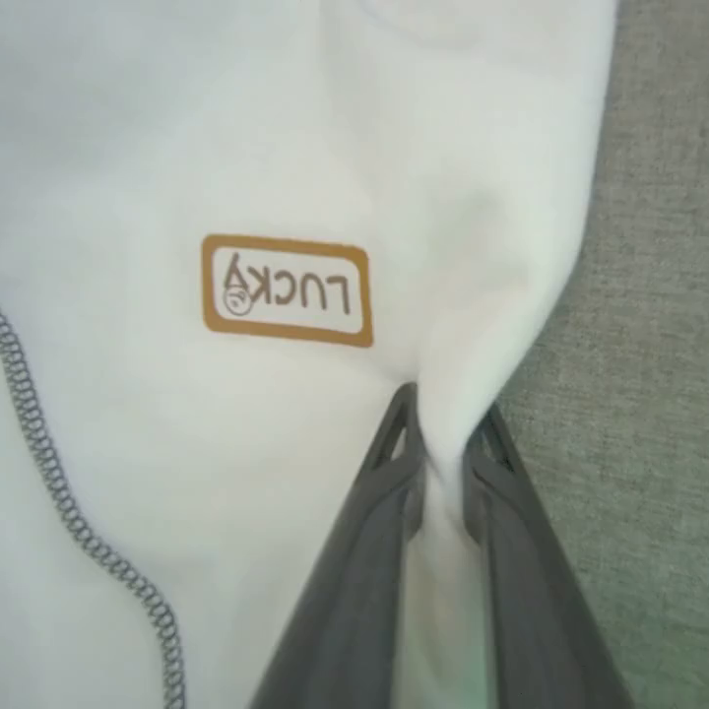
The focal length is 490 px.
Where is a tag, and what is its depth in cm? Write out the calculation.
Location: (286, 290)
Endpoints: (283, 338), (292, 240)
Apparent size = √((292 − 283)² + (338 − 240)²) = 98 px
Physical size ≈ 2.2 cm
Depth = focal length × physical size ÷ apparent size = 490 × 2.2 ÷ 98 = 11.0 cm
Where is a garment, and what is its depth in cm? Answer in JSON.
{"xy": [186, 197], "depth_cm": 11.7}
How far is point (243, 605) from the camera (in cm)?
10.4
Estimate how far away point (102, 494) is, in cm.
11.4
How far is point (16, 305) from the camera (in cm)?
12.2
